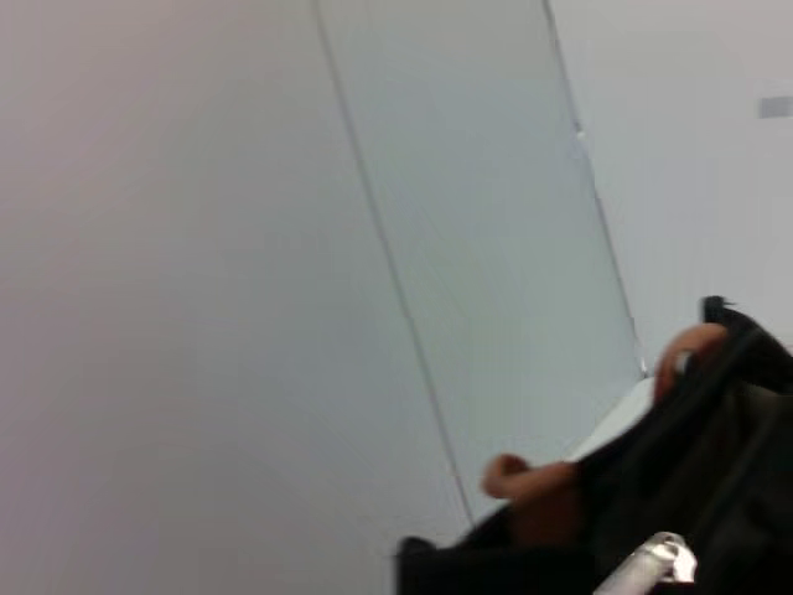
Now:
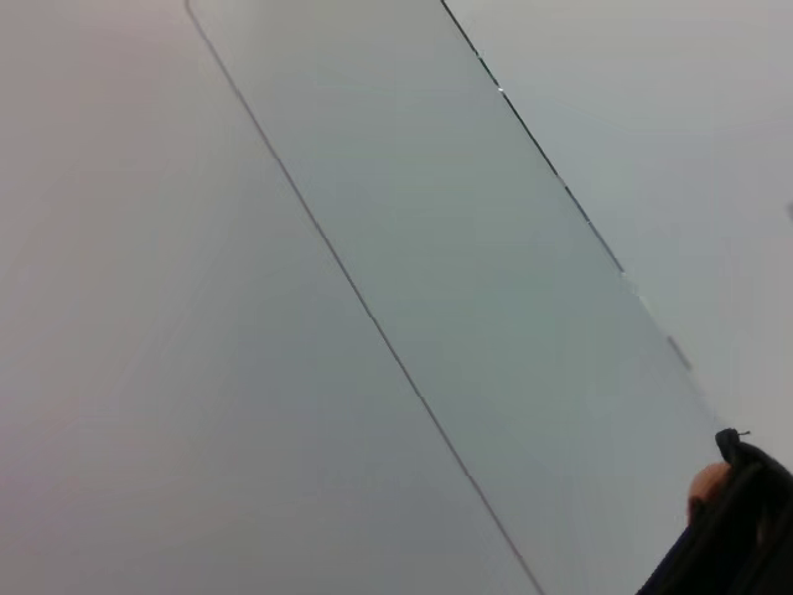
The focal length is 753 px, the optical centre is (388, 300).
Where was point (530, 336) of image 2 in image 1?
[491, 172]
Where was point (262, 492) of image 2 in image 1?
[205, 264]
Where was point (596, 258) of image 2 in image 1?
[566, 109]
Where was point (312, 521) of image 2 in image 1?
[252, 305]
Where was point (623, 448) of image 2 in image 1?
[545, 301]
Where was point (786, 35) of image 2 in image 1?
out of view
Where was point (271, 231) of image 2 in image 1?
out of view
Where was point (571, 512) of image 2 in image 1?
[488, 350]
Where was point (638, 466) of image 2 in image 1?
[552, 321]
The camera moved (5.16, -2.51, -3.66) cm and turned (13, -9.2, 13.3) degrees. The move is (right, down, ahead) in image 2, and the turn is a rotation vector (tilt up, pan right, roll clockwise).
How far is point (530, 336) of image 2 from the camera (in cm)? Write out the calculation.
Same point in image 1: (491, 172)
Lens distortion: small
Corrected for the turn = (491, 172) rotated by (-13, 9.2, -13.3) degrees = (601, 307)
Disparity in x = 601 - 530 = 71 px
Pixels from centre = 601 - 388 = 213 px
Depth = (focal length × move right - pixels from centre × move ahead) / disparity = (753 × 5.16 - 213 × (-3.66)) / 71 = (3885.48 - (-779.58)) / 71 = 4665.06 / 71 = 65.7 cm
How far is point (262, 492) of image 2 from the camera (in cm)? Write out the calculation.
Same point in image 1: (205, 264)
Lens distortion: small
Corrected for the turn = (205, 264) rotated by (-13, 9.2, -13.3) degrees = (343, 463)
Disparity in x = 343 - 262 = 81 px
Pixels from centre = 343 - 388 = -45 px
Depth = (focal length × move right - pixels from centre × move ahead) / disparity = (753 × 5.16 - (-45) × (-3.66)) / 81 = (3885.48 - 164.7) / 81 = 3720.78 / 81 = 45.9 cm
